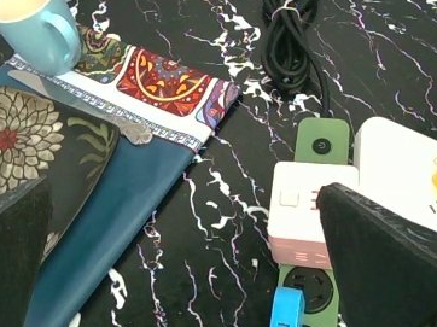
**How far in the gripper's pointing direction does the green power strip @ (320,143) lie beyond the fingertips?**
about 18.1 centimeters

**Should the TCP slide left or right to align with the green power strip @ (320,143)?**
right

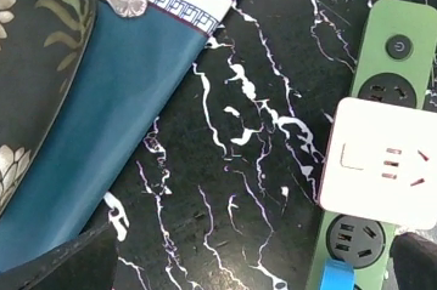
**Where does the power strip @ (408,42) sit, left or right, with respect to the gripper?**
right

